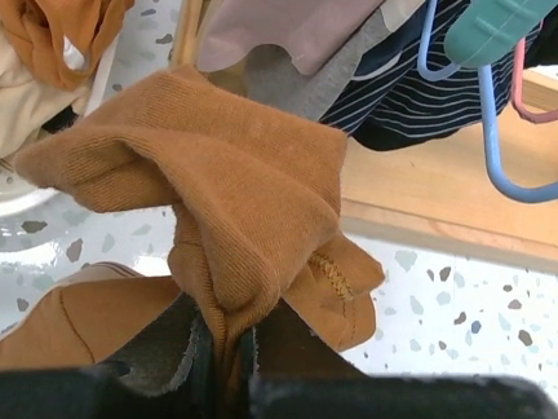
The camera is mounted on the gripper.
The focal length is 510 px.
Operator: how far away is point 227,261 from the camera in this shot
Answer in mm.
Robot: 99 millimetres
Operator: Quick one: depth of point 509,0 (mm)?
Robot: 97 millimetres
Operator: What distance separates point 390,76 from point 176,154 (mm)?
Robot: 218 millimetres
